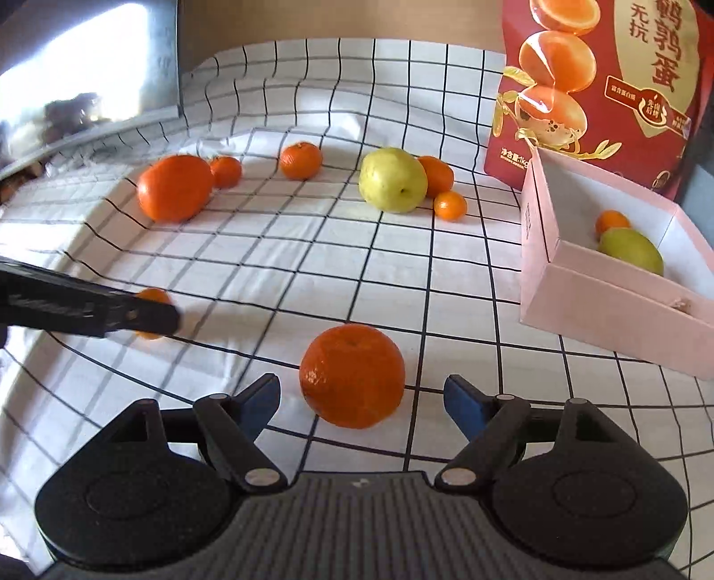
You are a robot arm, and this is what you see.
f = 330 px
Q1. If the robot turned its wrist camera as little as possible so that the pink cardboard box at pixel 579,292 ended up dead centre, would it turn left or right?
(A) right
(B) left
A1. (A) right

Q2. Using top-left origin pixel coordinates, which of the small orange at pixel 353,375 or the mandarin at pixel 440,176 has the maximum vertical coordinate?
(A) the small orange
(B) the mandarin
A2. (A) the small orange

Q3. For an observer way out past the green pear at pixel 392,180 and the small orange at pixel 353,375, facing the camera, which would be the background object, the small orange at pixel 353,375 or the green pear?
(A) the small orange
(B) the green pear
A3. (A) the small orange

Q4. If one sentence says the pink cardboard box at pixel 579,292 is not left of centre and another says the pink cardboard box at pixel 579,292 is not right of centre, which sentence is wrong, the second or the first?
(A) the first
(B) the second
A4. (B) the second

